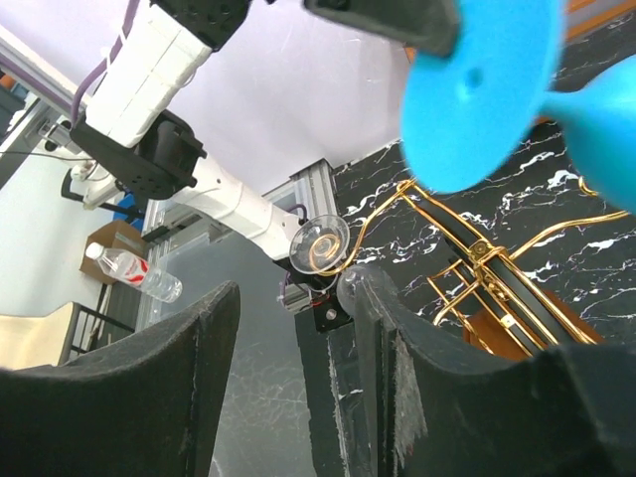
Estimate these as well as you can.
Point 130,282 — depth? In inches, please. 33 in
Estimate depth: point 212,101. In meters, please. 0.76 m
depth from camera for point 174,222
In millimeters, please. 1108 mm
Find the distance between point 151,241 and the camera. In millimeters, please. 1146 mm
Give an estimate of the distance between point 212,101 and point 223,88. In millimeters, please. 36 mm
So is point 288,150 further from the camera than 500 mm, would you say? yes
